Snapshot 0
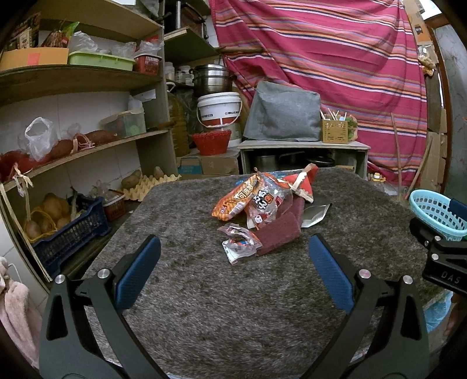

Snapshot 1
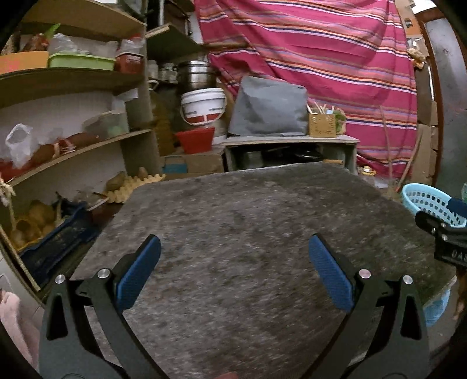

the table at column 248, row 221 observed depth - 34.8 centimetres
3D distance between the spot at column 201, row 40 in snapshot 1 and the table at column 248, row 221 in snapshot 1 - 141.8 centimetres
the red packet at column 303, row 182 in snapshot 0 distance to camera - 31.3 centimetres
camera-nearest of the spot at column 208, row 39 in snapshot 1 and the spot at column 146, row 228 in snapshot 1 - the spot at column 146, row 228 in snapshot 1
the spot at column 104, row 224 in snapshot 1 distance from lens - 54.8 centimetres
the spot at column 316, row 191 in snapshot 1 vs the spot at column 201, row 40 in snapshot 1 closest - the spot at column 316, row 191 in snapshot 1
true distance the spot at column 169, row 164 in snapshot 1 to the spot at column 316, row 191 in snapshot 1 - 75.5 centimetres
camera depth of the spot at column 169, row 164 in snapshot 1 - 92.2 centimetres
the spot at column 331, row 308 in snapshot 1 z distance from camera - 14.9 centimetres
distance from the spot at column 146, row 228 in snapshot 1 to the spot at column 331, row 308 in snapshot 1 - 37.0 centimetres
